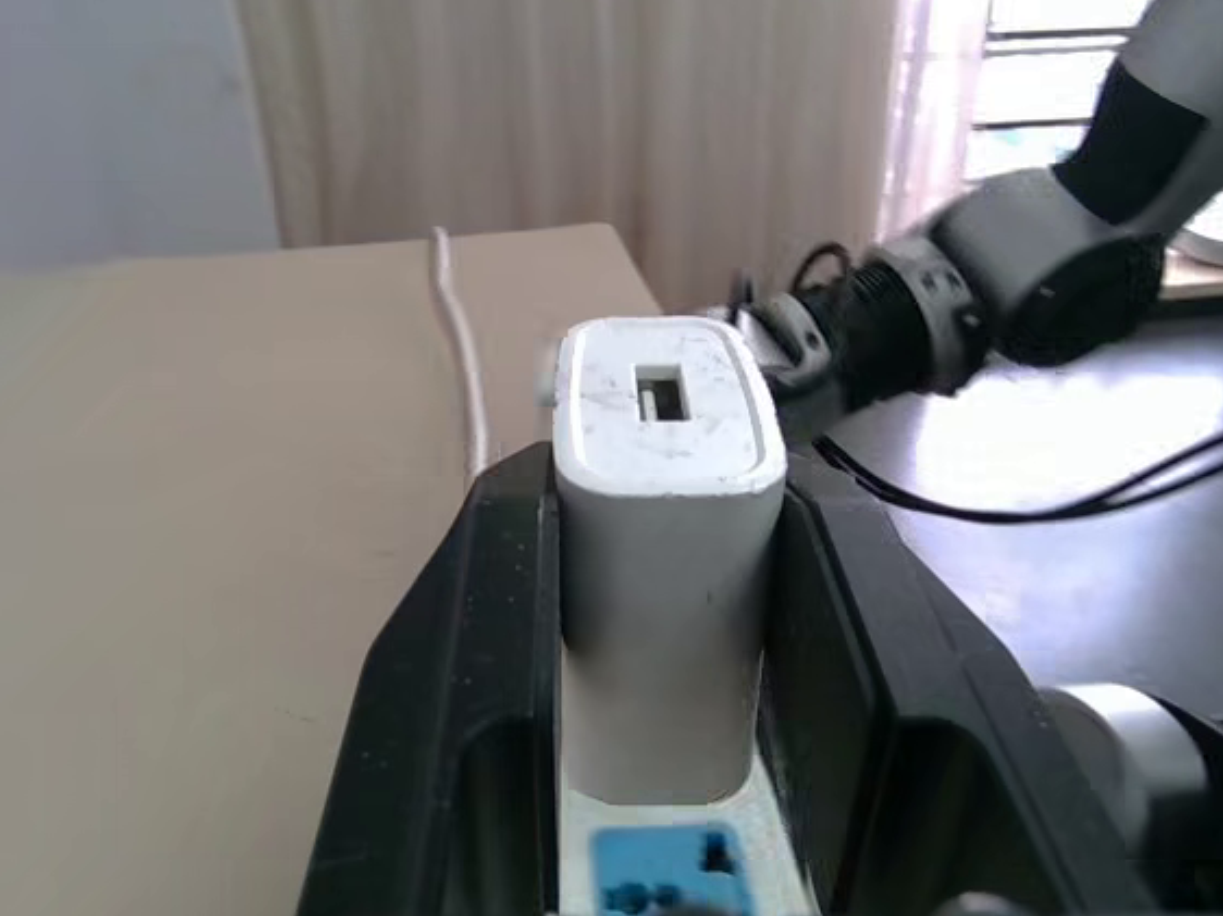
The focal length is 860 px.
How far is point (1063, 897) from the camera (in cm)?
5.2
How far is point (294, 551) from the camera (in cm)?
35.8
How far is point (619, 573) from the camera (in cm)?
8.2
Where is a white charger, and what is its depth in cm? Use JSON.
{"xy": [666, 434], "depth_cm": 8.5}
